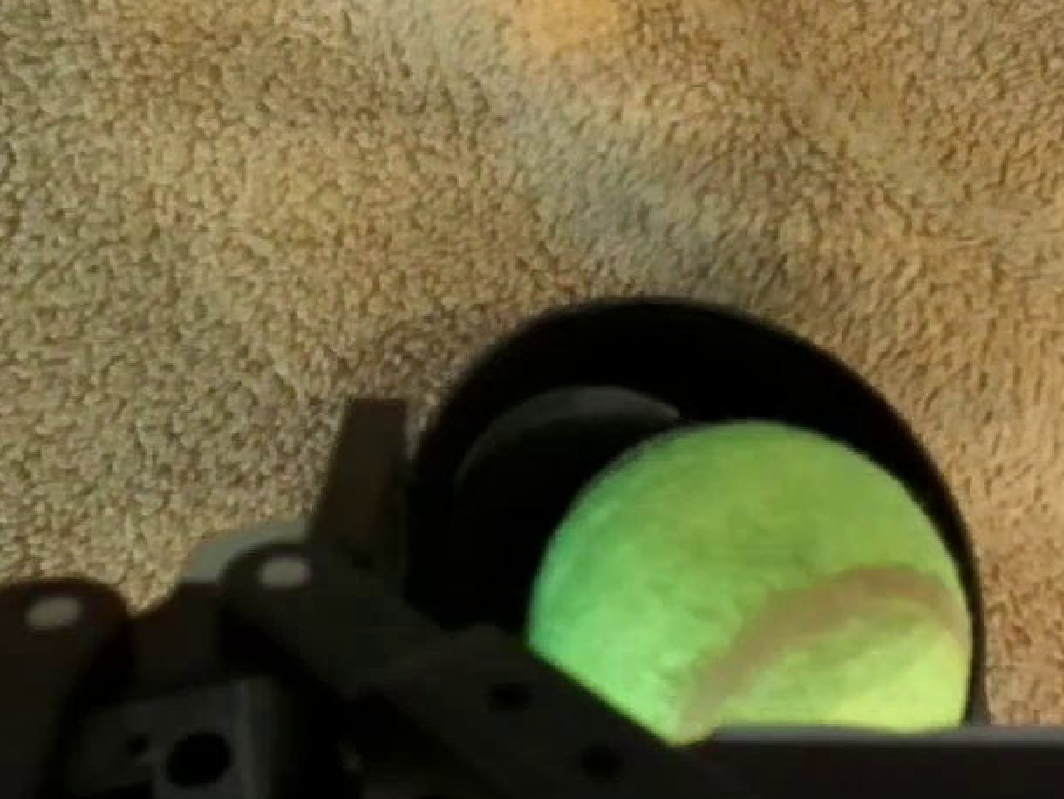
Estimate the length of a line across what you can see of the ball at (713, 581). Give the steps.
True size ≈ 5.9 cm
Opposite edges: (532, 591), (959, 569)
Apparent size = √((959 − 532)² + (591 − 569)²) = 428 px
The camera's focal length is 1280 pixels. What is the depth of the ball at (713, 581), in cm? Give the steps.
Distance from the camera = focal length × true size ÷ apparent size = 1280 × 5.9 ÷ 428 = 17.6 cm
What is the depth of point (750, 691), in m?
0.17
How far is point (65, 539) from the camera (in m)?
0.21
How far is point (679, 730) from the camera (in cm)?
16.6
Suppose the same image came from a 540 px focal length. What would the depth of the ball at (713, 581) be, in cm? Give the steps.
Distance from the camera = focal length × true size ÷ apparent size = 540 × 5.9 ÷ 428 = 7.4 cm
